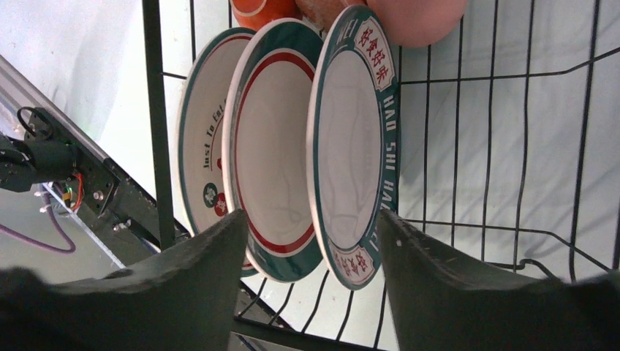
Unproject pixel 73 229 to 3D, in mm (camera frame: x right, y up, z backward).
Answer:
(-392, -88, -509)

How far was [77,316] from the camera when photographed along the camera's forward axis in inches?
1.86

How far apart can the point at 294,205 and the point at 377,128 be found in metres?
0.104

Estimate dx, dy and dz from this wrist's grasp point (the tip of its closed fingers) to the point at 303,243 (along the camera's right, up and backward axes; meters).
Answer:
(-0.006, -0.035, -0.094)

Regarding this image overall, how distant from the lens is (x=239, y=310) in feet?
1.374

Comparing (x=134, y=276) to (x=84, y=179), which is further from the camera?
(x=84, y=179)

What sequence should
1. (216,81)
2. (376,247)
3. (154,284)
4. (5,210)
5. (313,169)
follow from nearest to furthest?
(154,284) < (313,169) < (216,81) < (376,247) < (5,210)

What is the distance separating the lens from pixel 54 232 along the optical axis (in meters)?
0.526

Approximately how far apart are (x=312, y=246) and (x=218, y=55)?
0.157 meters

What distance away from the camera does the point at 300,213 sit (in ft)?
0.790

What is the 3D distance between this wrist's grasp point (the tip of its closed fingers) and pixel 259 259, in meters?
0.066

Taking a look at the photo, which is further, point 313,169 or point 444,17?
point 444,17

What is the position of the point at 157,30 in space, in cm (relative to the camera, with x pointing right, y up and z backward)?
(-11.6, 10.9, -23.4)

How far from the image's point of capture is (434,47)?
294mm

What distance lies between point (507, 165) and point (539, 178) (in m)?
0.028

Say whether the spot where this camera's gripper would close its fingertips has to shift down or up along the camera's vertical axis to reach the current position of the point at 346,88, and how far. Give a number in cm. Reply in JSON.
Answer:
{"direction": "up", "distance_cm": 7.9}

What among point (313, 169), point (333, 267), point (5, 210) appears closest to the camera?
point (313, 169)

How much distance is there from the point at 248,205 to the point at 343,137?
0.081m

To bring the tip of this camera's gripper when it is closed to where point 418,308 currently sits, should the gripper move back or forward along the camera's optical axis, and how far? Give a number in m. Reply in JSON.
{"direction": "back", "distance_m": 0.059}

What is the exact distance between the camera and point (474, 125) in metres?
0.293

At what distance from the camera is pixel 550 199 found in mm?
281

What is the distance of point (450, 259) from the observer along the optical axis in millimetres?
84

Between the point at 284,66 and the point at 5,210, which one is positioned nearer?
the point at 284,66

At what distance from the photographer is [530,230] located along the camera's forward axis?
28.7 cm

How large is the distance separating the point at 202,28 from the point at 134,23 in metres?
0.111

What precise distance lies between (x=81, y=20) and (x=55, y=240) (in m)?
0.357

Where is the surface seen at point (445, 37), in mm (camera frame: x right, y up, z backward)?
(124, 129, -290)
